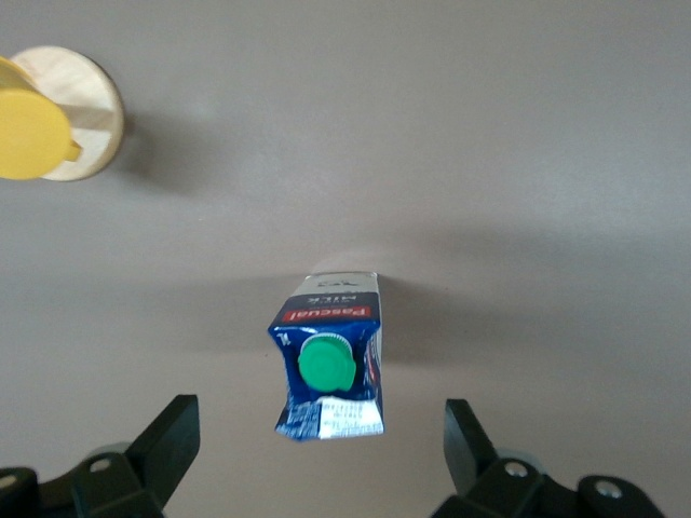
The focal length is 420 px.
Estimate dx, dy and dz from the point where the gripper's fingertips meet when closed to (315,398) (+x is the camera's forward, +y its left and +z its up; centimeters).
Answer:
(9.1, 1.0, -2.0)

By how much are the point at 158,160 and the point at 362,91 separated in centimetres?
22.3

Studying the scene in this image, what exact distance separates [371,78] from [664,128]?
29.6cm

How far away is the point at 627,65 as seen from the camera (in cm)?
40.7

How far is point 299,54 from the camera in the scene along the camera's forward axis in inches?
16.36

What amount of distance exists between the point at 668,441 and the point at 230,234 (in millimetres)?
529

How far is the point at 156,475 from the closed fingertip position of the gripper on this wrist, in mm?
64

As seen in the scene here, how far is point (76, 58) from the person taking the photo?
0.41m

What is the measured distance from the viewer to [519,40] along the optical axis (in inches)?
16.02

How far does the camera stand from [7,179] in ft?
1.45

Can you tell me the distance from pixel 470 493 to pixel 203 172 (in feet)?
1.36

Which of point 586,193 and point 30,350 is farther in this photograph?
point 30,350

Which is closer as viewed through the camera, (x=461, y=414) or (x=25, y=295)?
(x=461, y=414)

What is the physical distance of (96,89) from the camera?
0.42 m

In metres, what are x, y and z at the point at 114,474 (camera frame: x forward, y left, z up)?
(0.101, 0.057, -0.051)

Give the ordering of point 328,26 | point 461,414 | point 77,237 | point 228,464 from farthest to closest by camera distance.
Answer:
1. point 228,464
2. point 77,237
3. point 328,26
4. point 461,414

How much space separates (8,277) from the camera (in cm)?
45.8

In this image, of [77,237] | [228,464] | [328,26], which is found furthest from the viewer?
[228,464]

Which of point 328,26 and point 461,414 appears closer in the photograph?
point 461,414

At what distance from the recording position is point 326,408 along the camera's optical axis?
255 millimetres

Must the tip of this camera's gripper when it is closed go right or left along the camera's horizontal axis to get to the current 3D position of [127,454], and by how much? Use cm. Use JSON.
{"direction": "left", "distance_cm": 5.1}

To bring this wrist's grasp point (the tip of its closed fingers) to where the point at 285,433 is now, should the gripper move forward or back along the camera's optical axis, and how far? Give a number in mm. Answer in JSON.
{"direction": "forward", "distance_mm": 94}

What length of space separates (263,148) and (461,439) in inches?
14.53

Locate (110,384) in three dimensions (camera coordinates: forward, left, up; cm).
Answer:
(47.2, 27.1, -13.8)

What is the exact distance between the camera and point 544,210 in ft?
1.41

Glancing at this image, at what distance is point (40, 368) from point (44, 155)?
0.935 feet

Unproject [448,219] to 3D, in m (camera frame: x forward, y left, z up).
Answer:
(0.433, -0.103, 0.046)
